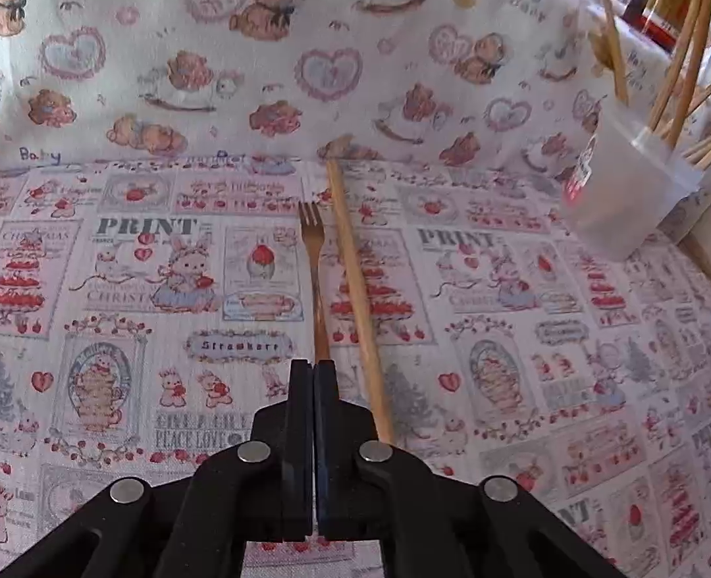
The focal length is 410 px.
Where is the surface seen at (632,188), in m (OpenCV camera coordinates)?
(0.190, -0.063, 0.220)

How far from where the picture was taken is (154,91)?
0.171 meters

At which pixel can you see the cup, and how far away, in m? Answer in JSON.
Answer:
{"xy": [627, 196], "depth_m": 0.227}

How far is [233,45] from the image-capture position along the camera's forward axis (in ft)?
0.531

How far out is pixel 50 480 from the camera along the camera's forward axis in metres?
0.105

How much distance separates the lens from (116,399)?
0.132 m

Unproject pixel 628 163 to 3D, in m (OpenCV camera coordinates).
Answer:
(0.183, -0.077, 0.213)

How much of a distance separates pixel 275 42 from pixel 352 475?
0.610ft

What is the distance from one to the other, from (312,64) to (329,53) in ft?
0.035

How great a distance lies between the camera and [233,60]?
0.169 m

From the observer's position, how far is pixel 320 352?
0.169m

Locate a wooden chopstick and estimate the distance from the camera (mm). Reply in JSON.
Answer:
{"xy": [355, 288], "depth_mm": 187}

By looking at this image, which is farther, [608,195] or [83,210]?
[608,195]

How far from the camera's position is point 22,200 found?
0.171 metres

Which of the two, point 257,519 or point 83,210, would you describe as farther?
point 83,210

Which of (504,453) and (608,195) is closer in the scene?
(504,453)

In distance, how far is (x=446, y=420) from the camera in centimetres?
16.4

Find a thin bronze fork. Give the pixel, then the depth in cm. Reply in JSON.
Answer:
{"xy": [313, 275], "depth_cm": 19.1}

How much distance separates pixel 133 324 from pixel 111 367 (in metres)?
0.022

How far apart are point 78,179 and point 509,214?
280 mm
